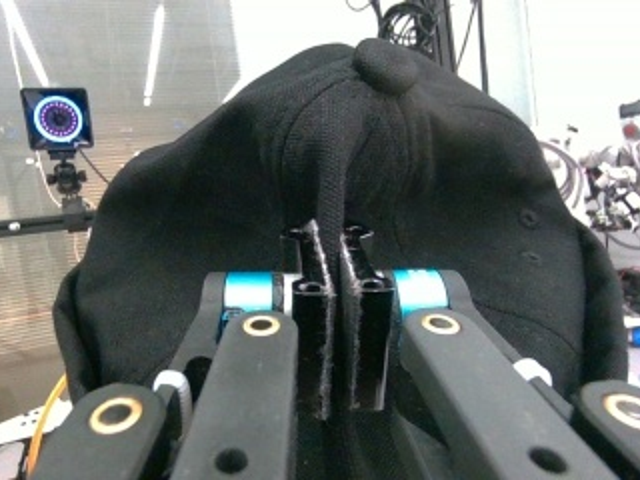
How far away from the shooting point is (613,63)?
120.23 inches

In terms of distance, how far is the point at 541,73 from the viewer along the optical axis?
10.869 feet

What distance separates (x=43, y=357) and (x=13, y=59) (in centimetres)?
160.9

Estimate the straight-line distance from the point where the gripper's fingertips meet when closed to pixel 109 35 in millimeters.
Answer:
2802

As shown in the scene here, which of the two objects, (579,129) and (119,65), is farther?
(579,129)

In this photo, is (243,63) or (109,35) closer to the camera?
(109,35)

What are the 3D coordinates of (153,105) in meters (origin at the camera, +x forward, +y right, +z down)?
(2.456, -0.978, -0.791)

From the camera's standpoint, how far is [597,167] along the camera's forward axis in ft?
9.649

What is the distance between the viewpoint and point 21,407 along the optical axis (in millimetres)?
2224

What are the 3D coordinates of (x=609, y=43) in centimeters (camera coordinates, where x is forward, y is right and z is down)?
(305.2, 189.9, -130.4)

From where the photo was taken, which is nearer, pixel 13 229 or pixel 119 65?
pixel 13 229

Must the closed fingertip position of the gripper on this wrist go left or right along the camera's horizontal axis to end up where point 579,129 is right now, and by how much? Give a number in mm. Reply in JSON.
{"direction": "right", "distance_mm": 1733}

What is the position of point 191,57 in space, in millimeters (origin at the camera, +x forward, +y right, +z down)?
(2543, -777, -1102)

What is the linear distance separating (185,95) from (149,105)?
0.726 feet

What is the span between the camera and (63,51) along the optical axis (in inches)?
88.91

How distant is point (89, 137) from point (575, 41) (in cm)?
338.8

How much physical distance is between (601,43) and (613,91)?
0.335m

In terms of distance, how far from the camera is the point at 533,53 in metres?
3.359

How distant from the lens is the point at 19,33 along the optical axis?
2163 mm

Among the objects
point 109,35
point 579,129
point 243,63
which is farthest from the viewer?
point 579,129

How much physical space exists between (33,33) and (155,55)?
640 mm

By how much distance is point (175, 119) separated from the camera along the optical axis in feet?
8.225

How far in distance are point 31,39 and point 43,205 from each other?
90.8 centimetres

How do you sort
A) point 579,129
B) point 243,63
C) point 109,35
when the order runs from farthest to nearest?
1. point 579,129
2. point 243,63
3. point 109,35

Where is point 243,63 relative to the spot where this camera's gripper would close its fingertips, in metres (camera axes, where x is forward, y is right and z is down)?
(2.554, -0.480, -1.109)

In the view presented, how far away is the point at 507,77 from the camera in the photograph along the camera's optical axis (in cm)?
333.8
